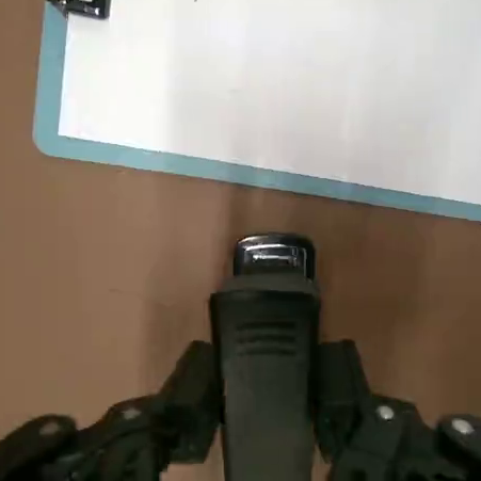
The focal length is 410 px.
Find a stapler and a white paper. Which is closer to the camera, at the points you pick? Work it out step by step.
Stapler: at (265, 342), depth ~ 11.5 cm
White paper: at (381, 76), depth ~ 19.6 cm
Depths: 11.5 < 19.6
Answer: stapler
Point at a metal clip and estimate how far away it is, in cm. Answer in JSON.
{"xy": [85, 5], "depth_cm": 17.8}
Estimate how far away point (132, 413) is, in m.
0.099
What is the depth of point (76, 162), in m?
0.193
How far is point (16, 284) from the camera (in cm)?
19.7
